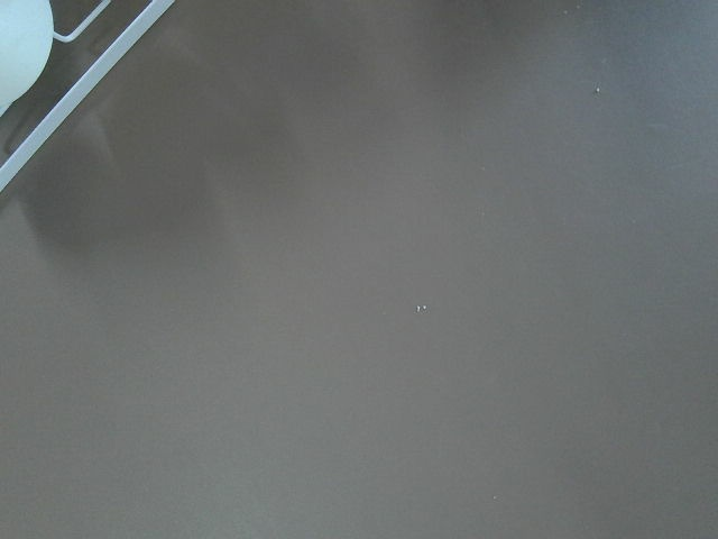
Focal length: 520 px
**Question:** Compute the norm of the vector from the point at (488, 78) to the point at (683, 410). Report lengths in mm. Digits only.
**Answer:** 244

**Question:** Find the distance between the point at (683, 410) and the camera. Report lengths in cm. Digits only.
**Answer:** 33.0

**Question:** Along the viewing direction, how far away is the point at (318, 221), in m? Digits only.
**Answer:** 0.332

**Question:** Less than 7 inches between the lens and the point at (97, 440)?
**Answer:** nope

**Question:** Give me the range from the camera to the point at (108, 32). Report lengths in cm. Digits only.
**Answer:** 32.8

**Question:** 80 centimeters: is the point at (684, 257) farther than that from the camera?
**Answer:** nope

